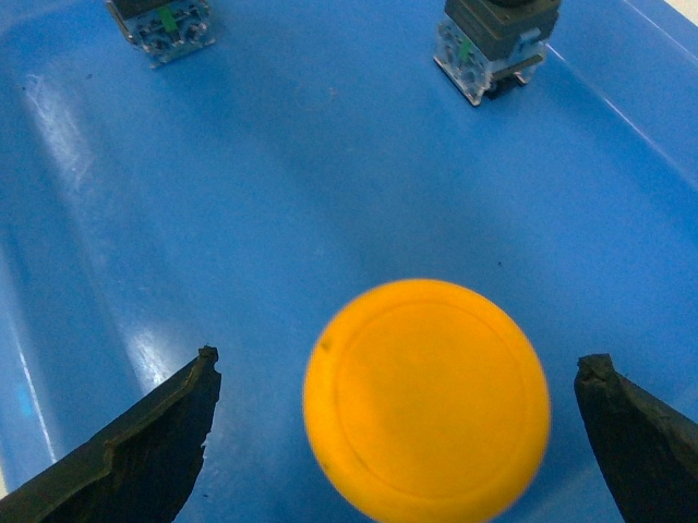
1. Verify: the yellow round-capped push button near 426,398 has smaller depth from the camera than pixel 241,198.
yes
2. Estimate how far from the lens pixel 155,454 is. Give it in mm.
74
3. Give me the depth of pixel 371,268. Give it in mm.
152
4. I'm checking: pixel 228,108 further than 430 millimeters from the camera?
no
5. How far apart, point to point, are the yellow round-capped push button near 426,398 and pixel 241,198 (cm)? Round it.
12
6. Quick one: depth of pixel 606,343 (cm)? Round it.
14
